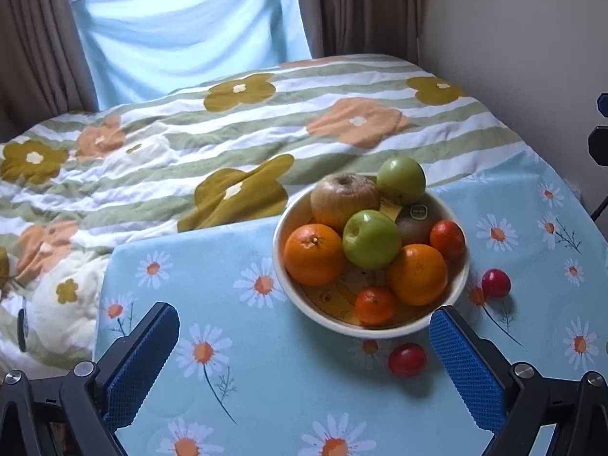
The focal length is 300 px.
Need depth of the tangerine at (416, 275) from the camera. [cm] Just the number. 24.4
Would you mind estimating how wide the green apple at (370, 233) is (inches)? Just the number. 2.0
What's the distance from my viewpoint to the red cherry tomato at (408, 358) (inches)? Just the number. 8.7
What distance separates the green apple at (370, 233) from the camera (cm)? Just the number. 24.9
